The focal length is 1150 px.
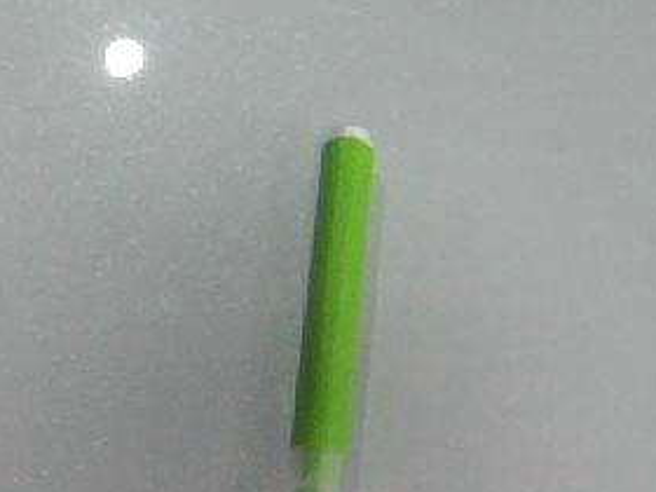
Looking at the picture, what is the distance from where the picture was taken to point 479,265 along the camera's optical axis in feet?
1.128

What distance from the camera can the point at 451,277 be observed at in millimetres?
343

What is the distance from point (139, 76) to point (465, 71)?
102 millimetres

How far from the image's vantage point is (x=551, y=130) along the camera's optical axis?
358mm

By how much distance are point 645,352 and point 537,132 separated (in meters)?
0.074

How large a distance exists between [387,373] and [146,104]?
11.5 cm

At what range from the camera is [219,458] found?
0.326 m

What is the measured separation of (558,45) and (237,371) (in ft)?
0.467

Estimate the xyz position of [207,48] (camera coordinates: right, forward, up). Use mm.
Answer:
(-39, 369, 63)

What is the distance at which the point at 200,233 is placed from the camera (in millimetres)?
349

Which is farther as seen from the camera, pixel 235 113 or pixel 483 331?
pixel 235 113

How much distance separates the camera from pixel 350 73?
365 millimetres

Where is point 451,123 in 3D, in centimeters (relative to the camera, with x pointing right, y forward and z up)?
(3.8, 35.9, 3.8)

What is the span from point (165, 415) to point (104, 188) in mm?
74

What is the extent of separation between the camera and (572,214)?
0.348m

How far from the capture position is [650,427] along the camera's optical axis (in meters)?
0.327

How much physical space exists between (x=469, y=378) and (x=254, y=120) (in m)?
0.104

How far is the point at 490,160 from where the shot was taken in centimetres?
35.5

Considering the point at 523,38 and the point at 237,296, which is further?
the point at 523,38

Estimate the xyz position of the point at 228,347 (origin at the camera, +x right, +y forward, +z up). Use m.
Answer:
(-0.029, 0.337, -0.030)

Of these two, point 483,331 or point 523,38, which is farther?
point 523,38
